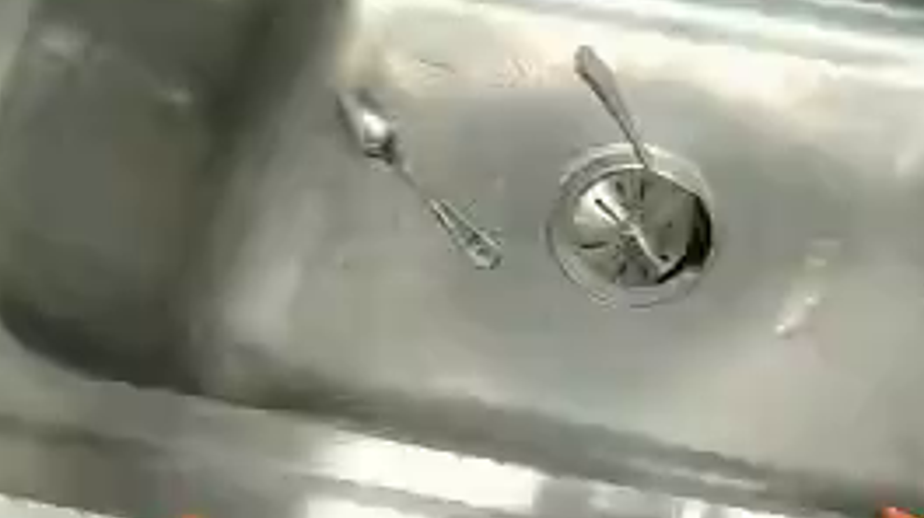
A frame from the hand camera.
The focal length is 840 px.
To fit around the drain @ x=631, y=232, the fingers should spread 10 centimetres.
